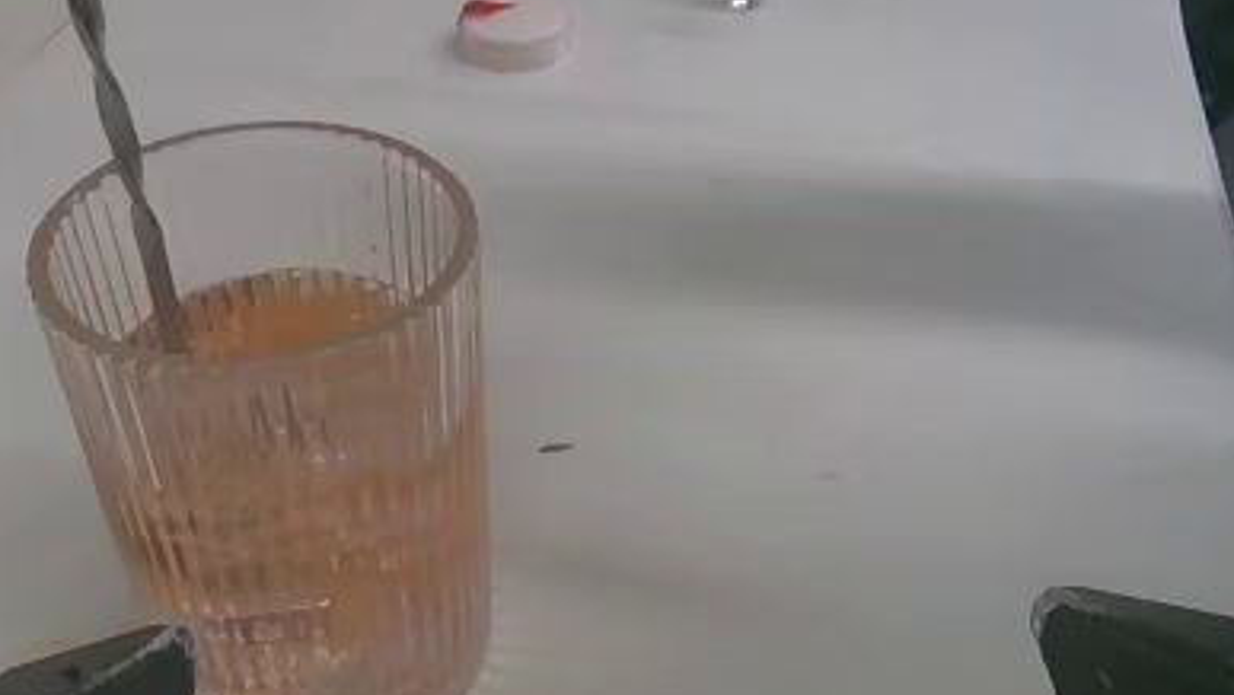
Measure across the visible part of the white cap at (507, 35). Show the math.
Real size ≈ 3.7 cm
Edge pixels: (457, 35), (569, 35)
Apparent size = 569 - 457 = 112 px
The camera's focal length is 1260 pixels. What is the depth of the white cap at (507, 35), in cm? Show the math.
Depth = focal length * real size / apparent size = 1260 * 3.7 / 112 = 41.6 cm
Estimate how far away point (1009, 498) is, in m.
0.277
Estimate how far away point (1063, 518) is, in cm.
27.3
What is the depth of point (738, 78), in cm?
41.6
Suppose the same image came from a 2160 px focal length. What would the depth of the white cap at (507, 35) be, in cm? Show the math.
Depth = focal length * real size / apparent size = 2160 * 3.7 / 112 = 71.4 cm
